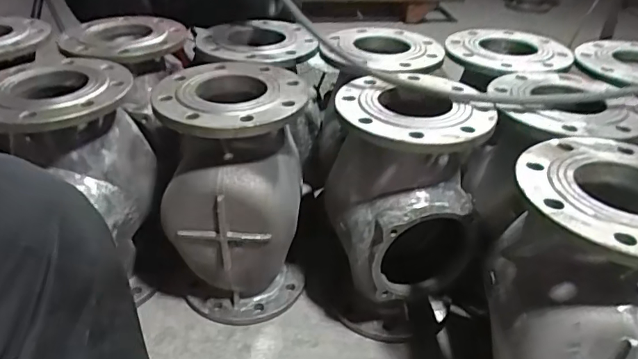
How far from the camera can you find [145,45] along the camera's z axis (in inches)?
32.51

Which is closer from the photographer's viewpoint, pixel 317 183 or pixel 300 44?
pixel 300 44

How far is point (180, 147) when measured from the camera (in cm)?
89.5

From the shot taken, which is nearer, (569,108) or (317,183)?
(569,108)

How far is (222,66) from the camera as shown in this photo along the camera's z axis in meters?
0.753

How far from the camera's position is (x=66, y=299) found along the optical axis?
12.77 inches

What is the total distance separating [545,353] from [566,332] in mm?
33

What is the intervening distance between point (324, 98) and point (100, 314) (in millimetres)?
887

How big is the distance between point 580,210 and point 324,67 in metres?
0.693

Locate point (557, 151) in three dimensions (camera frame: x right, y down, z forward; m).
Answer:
(0.274, -0.032, 0.575)

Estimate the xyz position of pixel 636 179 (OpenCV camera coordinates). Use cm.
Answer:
(34.5, 0.0, 54.2)

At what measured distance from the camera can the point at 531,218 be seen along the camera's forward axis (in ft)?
1.950

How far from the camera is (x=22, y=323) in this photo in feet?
0.963

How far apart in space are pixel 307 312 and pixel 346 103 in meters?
0.364

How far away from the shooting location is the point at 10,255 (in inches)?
11.37

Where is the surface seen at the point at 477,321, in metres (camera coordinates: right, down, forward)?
(0.259, 0.233, 0.820)

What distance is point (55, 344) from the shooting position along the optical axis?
338 mm

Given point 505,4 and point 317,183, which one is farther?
point 505,4

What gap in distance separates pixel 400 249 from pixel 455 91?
0.269 meters

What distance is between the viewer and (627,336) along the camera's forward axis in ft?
1.591

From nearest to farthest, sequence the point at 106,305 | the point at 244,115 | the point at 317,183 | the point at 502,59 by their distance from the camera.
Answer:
the point at 106,305 < the point at 244,115 < the point at 502,59 < the point at 317,183

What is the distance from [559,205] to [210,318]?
1.849 feet

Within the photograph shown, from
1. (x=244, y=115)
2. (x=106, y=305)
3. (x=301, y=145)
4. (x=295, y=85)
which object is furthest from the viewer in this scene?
(x=301, y=145)
